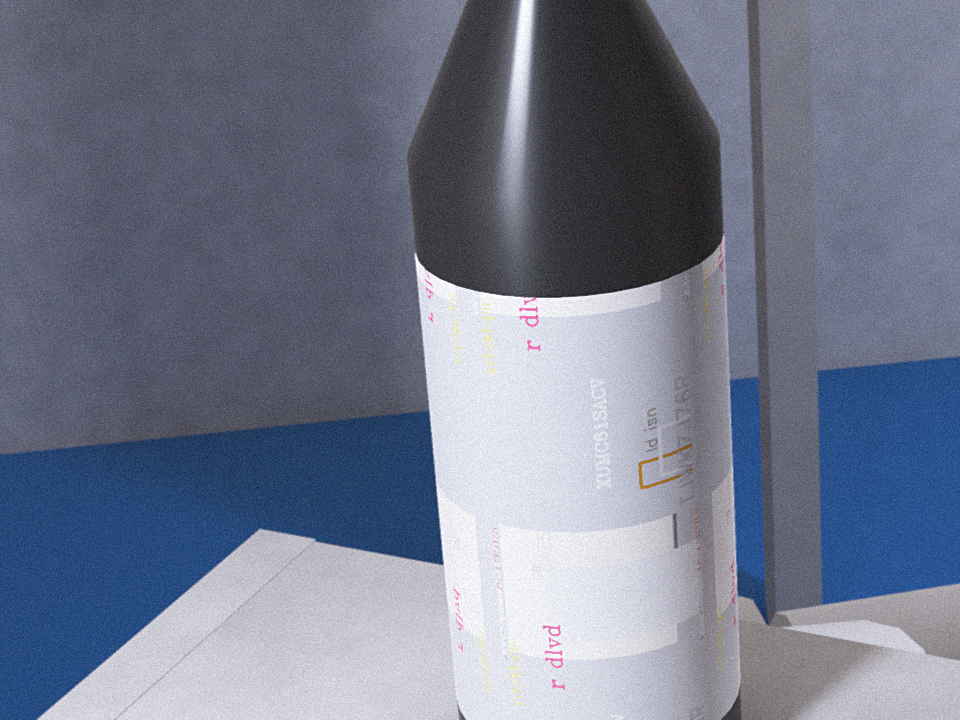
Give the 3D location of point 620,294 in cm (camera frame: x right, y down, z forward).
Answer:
(2.8, -1.3, 48.1)

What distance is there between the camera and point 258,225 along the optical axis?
3.918 m

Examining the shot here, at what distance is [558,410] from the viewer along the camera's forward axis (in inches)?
19.32

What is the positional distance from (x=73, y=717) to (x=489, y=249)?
7.14 inches

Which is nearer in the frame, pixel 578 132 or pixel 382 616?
pixel 578 132

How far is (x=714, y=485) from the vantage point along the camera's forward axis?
51.4 cm

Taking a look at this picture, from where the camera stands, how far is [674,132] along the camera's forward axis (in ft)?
1.577

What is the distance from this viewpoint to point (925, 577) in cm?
343.9

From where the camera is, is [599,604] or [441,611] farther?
[441,611]

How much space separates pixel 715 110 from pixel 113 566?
120.4 centimetres

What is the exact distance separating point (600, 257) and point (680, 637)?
0.301ft

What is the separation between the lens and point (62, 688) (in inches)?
131.50

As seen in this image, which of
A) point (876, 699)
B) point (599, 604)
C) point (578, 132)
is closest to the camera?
point (578, 132)

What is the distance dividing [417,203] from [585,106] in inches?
1.74

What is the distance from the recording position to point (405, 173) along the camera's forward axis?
3.902 m

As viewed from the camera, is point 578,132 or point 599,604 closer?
point 578,132

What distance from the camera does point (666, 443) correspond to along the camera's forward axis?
1.637ft

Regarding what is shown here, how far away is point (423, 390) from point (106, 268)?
1.859 feet

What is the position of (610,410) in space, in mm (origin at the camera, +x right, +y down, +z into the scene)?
(27, 10, 491)

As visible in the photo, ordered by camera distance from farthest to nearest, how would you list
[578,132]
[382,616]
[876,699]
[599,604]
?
[382,616]
[876,699]
[599,604]
[578,132]

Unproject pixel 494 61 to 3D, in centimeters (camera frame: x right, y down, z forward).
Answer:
(0.3, -5.9, 47.6)

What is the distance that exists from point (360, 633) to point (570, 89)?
0.192m

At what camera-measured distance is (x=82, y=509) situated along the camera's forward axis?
383.6cm
